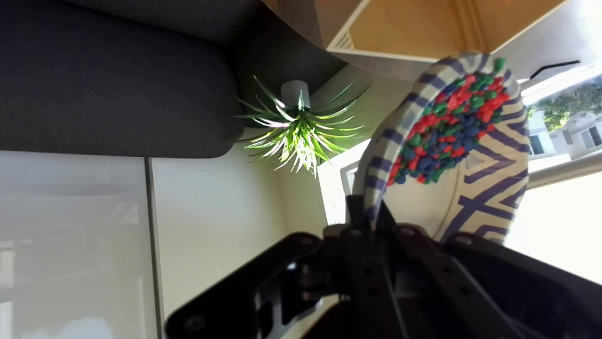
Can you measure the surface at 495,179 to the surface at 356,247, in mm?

135 millimeters

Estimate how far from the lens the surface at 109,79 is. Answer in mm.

846 millimeters

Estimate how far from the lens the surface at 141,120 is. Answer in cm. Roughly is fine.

90 centimeters

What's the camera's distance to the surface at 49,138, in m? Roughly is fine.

0.82 meters

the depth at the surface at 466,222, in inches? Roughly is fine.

8 inches

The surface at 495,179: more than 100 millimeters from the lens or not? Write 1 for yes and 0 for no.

1

